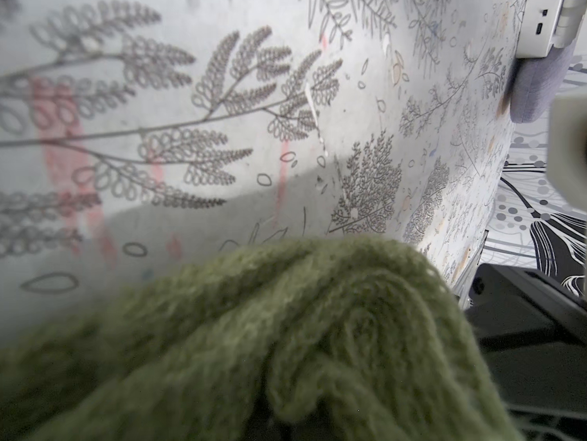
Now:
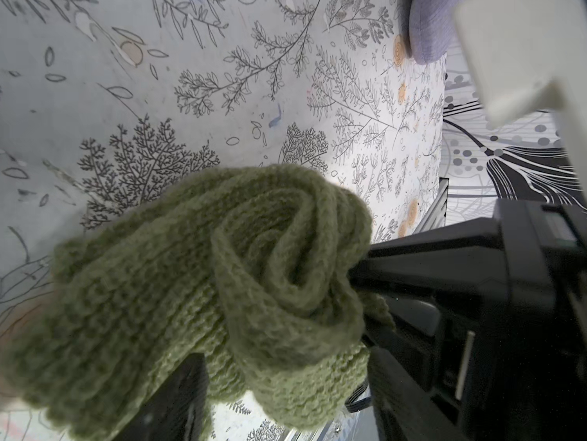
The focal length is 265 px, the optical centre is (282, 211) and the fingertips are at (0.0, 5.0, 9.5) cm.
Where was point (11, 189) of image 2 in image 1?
[315, 174]
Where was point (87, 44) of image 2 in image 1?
[381, 61]
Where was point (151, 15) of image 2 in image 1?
[413, 44]
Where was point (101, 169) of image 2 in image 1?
[354, 170]
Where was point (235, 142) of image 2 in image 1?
[412, 165]
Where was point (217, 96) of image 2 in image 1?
[417, 122]
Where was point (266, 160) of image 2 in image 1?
[419, 186]
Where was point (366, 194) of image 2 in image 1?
[450, 232]
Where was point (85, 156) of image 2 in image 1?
[351, 156]
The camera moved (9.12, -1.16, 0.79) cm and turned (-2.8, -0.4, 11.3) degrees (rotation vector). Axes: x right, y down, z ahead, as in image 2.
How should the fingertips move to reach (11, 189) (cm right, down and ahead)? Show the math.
In image 1: (315, 174)
Lens distortion: small
Without the rotation = (315, 174) rotated by (2.8, 0.4, -11.3) degrees = (308, 155)
Shift in x = 308 - 11 = 297 px
Pixels from centre = 308 - 282 = 26 px
Depth = (focal length * move right - pixels from centre * move ahead) / shift = (265 * 9.12 - 26 * 0.79) / 297 = (2416.8 - 20.54) / 297 = 2396.26 / 297 = 8.1 cm
Right of the camera = (x - centre x) * depth / focal length = (11 - 282) * 8.1 / 265 = -8.3 cm
Down from the camera = (y - centre y) * depth / focal length = (189 - 211) * 8.1 / 265 = -0.7 cm
From the fingertips = (right, down, depth) - fingertips = (-8.3, -0.7, 8.1) - (0.0, 5.0, 9.5) = (-8.3, -5.7, -1.4) cm
Is that point where the fingertips would close? no
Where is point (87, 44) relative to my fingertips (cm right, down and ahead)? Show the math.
In image 1: (381, 61)
Lens distortion: small
Without the rotation = (381, 61) rotated by (2.8, 0.4, -11.3) degrees = (353, 26)
Shift in x = 353 - 87 = 266 px
Pixels from centre = 353 - 282 = 71 px
Depth = (focal length * move right - pixels from centre * move ahead) / shift = (265 * 9.12 - 71 * 0.79) / 266 = (2416.8 - 56.09) / 266 = 2360.71 / 266 = 8.9 cm
Right of the camera ~ -6.6 cm
Down from the camera ~ -5.2 cm
From the fingertips = (right, down, depth) - fingertips = (-6.6, -5.2, 8.9) - (0.0, 5.0, 9.5) = (-6.6, -10.2, -0.6) cm
Is that point where the fingertips would close? no
